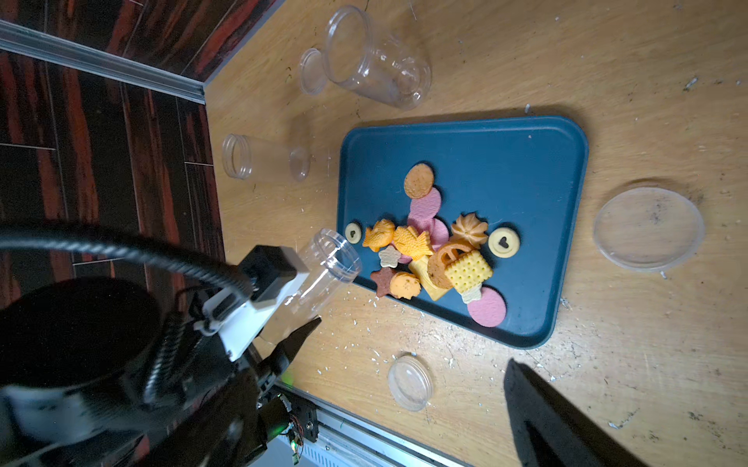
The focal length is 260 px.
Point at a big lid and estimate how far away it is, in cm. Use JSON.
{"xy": [648, 224], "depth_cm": 21.5}
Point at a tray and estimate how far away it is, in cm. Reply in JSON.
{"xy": [526, 161], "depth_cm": 26.3}
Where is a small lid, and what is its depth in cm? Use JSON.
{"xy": [408, 381], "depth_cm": 37.5}
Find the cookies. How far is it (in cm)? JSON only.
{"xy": [428, 251], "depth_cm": 31.5}
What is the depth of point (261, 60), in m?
0.534
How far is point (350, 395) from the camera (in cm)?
45.8
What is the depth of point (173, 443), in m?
0.064
